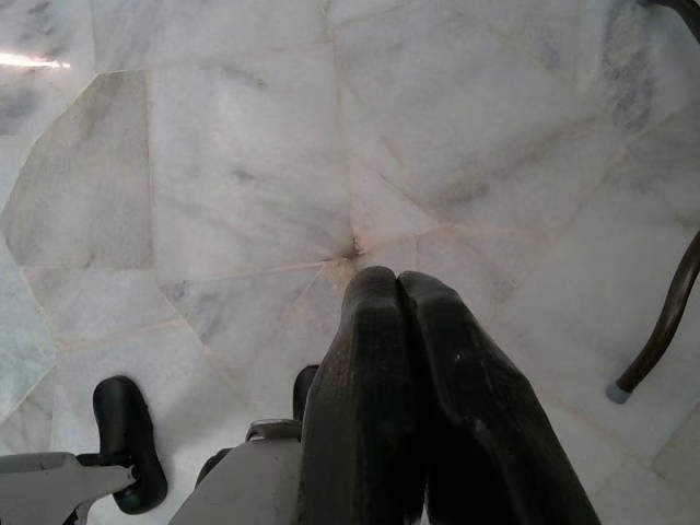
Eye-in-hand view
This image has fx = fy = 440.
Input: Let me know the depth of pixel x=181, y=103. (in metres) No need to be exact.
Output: 0.73m
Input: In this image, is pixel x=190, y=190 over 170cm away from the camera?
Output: No
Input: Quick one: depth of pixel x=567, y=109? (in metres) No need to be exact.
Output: 0.71m
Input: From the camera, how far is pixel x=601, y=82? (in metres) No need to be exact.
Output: 0.71m
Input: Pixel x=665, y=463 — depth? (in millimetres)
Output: 638mm
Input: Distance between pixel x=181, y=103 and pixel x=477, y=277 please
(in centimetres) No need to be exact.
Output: 56cm
